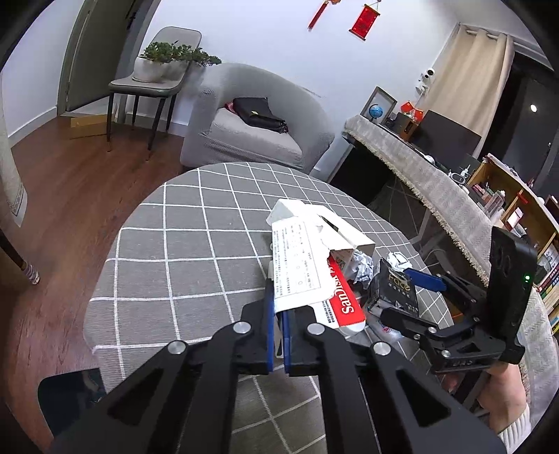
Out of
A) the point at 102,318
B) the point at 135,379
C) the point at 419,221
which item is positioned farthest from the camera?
the point at 419,221

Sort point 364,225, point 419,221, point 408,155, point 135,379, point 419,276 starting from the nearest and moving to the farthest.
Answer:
point 135,379 < point 419,276 < point 364,225 < point 408,155 < point 419,221

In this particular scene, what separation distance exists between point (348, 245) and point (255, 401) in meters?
0.132

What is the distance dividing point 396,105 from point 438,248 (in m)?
1.234

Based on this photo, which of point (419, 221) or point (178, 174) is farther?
point (419, 221)

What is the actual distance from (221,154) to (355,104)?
1.163 meters

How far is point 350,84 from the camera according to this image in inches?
49.98

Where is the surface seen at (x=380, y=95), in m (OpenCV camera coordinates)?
(0.813, -1.076, 1.313)

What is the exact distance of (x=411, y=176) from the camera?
92.6cm

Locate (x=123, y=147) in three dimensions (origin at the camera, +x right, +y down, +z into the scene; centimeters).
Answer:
(-97.3, -53.1, 101.9)

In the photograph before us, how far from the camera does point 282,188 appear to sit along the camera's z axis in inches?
12.07

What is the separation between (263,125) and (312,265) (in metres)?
1.103

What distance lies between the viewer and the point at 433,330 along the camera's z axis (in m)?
0.119

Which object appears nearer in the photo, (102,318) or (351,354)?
(351,354)

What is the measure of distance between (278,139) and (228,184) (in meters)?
0.887

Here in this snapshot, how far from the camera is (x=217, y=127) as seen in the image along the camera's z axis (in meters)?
0.865

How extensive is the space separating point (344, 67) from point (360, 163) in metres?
0.758

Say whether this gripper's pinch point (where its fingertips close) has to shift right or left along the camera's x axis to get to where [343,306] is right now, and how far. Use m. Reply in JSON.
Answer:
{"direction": "right", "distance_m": 0.039}

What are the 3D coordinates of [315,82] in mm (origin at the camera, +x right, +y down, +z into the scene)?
(270, -1068, 1261)

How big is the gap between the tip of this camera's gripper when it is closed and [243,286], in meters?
0.044

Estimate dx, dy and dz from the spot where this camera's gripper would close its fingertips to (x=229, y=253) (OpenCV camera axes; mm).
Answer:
(-41, -16, 51)

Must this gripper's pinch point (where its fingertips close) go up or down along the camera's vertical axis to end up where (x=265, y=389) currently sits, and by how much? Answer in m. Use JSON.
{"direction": "down", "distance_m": 0.067}

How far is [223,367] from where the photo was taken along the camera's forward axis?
0.185ft

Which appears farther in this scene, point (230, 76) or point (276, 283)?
point (230, 76)

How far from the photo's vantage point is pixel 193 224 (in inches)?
7.31

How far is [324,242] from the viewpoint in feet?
0.521

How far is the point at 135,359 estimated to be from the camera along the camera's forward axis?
0.088 meters
